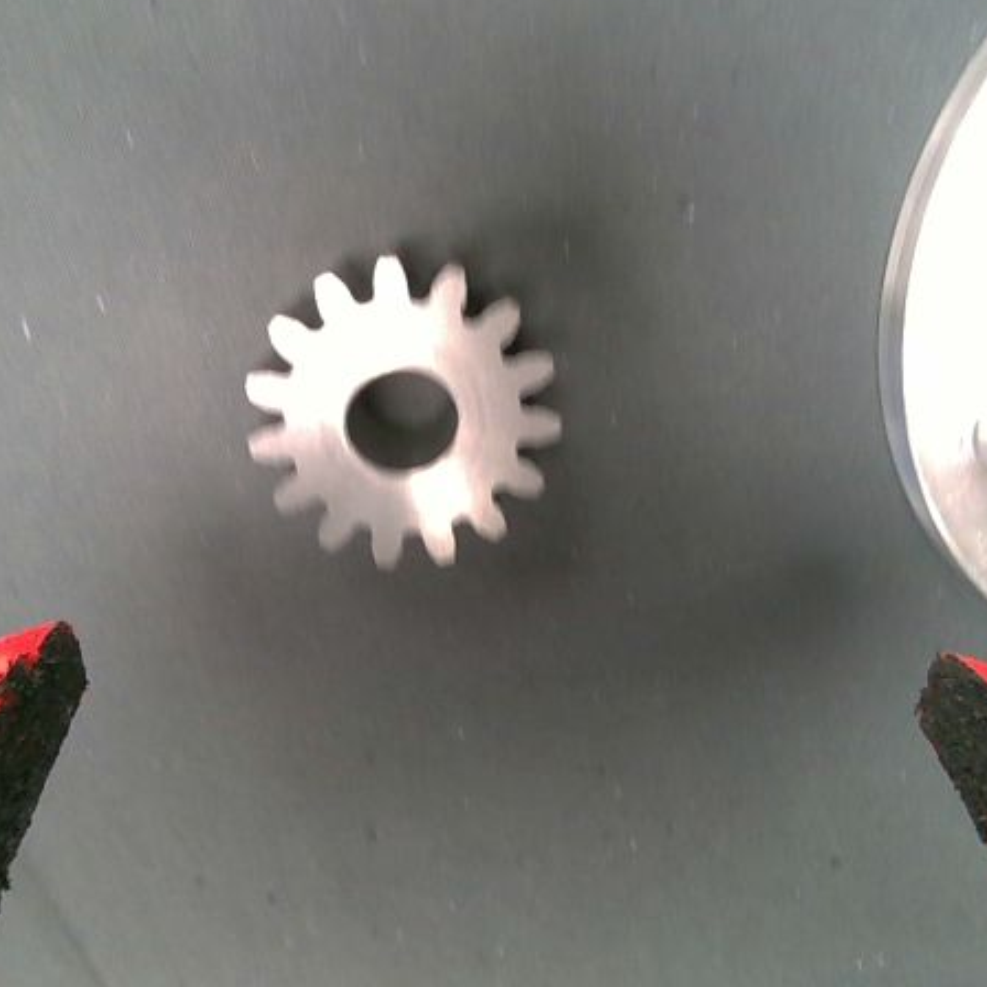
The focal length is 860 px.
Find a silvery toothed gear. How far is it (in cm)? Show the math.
Pixel: (391, 335)
Edge pixels: (397, 260), (408, 533)
Size in the image = sqrt((408 - 397)^2 + (533 - 260)^2) = 273 px
True size ≈ 3.6 cm
Depth = focal length * true size / size in the image = 860 * 3.6 / 273 = 11.3 cm
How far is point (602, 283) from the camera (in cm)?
13.1
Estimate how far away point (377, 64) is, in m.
0.12
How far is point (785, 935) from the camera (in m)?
0.17
